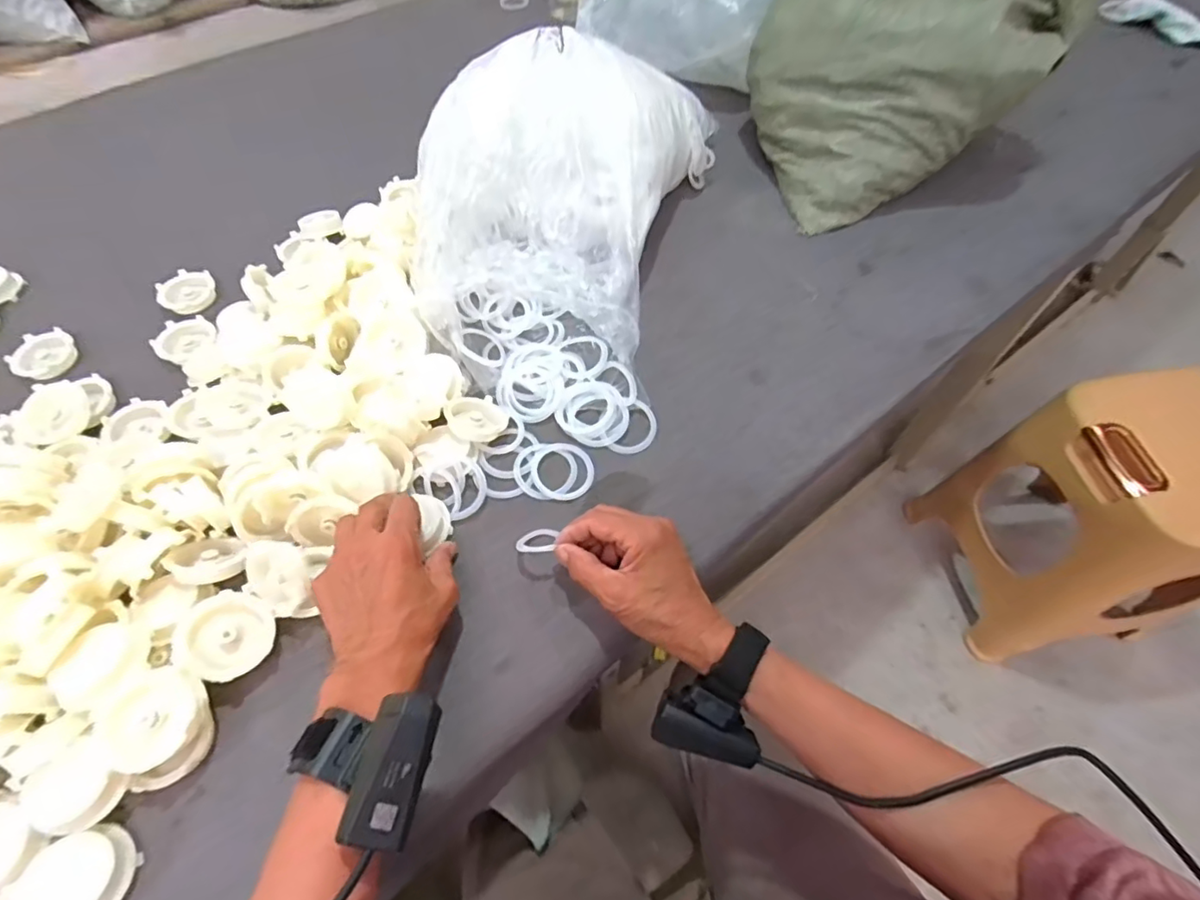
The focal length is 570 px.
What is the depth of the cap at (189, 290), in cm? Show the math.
Edge pixels: (155, 292), (216, 292)
Real size ≈ 6.9 cm
Size in the image = 216 - 155 = 61 px
Distance from the camera = focal length · real size / size in the image = 570 · 6.9 / 61 = 64.5 cm
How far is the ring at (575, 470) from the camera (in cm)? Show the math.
Edge pixels: (529, 472), (594, 472)
Real size ≈ 5.9 cm
Size in the image = 594 - 529 = 65 px
Distance from the camera = focal length · real size / size in the image = 570 · 5.9 / 65 = 51.7 cm
